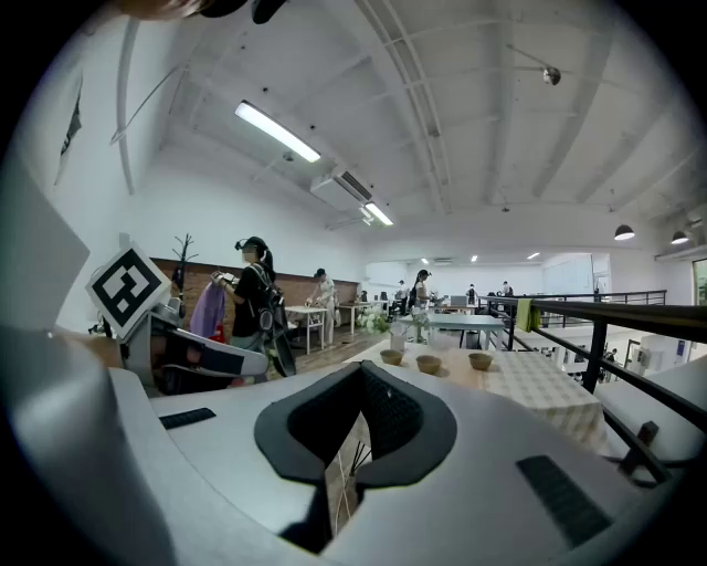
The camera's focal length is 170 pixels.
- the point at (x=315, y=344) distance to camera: 3.09 metres
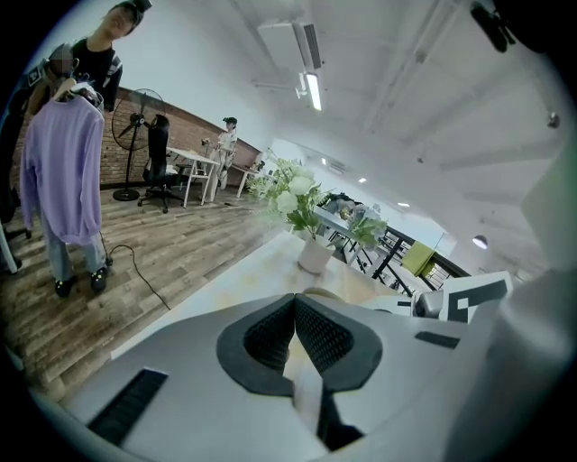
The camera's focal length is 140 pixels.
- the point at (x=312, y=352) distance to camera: 0.07 metres
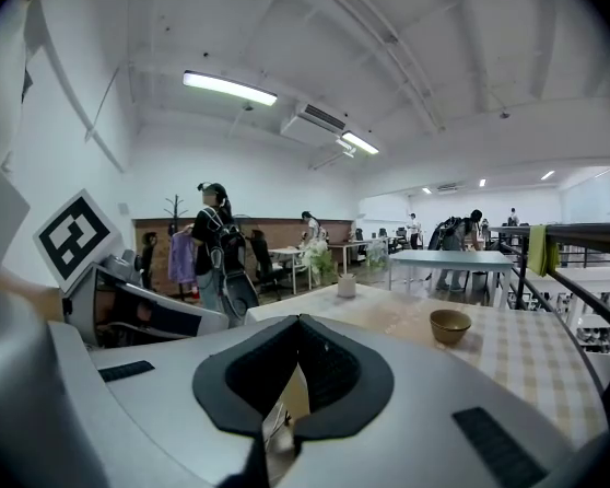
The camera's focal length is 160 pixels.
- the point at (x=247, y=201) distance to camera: 2.99 metres
